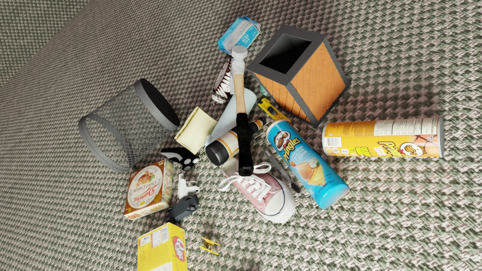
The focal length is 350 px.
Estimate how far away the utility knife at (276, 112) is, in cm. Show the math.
Edge pixels: (261, 97), (290, 124)
Real size parallel to the image plane: about 10.5 cm
Size in pixels = sqrt((290 - 261)^2 + (124 - 97)^2) = 40 px
Distance = focal length * real size / size in pixels = 350 * 10.5 / 40 = 91.9 cm
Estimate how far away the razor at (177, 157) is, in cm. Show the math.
Edge pixels: (162, 149), (190, 168)
Real size parallel to the image plane: about 10.1 cm
Size in pixels = sqrt((190 - 162)^2 + (168 - 149)^2) = 34 px
Distance = focal length * real size / size in pixels = 350 * 10.1 / 34 = 104.0 cm
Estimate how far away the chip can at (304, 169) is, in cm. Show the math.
Edge pixels: (274, 121), (337, 201)
Real size parallel to the image plane: about 22.2 cm
Size in pixels = sqrt((337 - 274)^2 + (201 - 121)^2) = 102 px
Distance = focal length * real size / size in pixels = 350 * 22.2 / 102 = 76.2 cm
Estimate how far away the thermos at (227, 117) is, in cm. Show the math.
Edge pixels: (245, 88), (213, 141)
Real size parallel to the image plane: about 17.1 cm
Size in pixels = sqrt((245 - 213)^2 + (141 - 88)^2) = 62 px
Distance = focal length * real size / size in pixels = 350 * 17.1 / 62 = 96.5 cm
